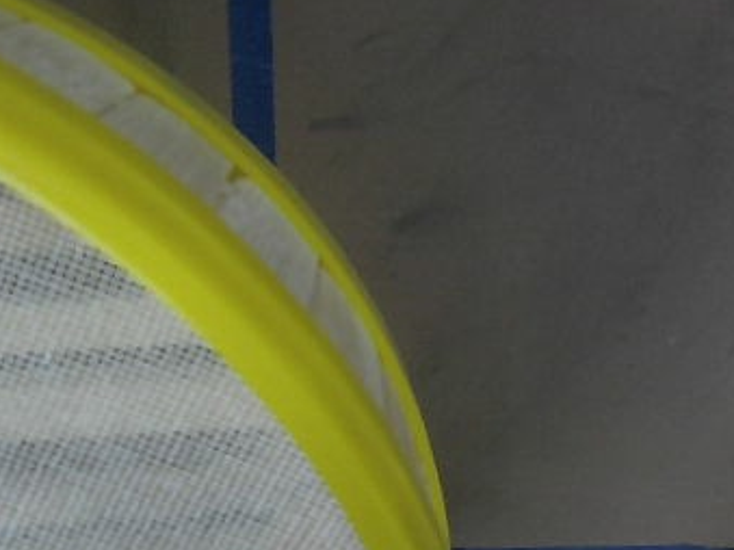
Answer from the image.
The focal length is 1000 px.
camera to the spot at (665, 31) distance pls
23.8 centimeters
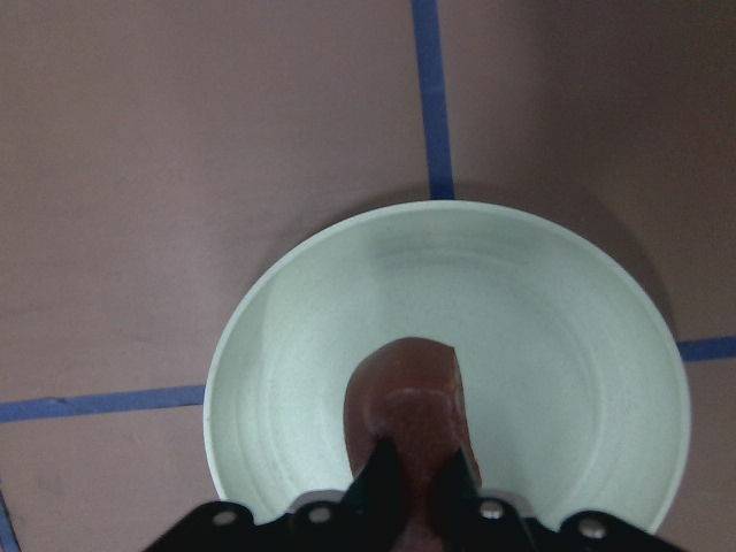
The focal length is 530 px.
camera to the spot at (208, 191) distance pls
22.8 centimeters
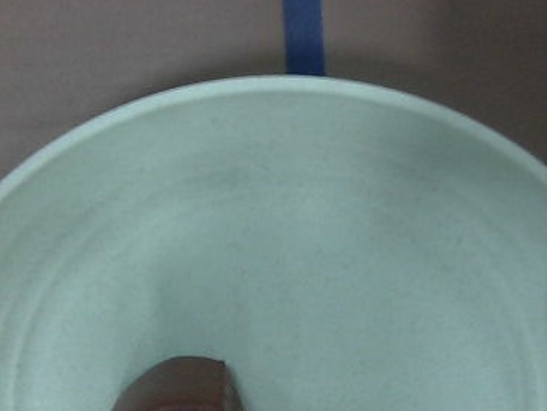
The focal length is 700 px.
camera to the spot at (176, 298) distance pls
19.0 centimeters
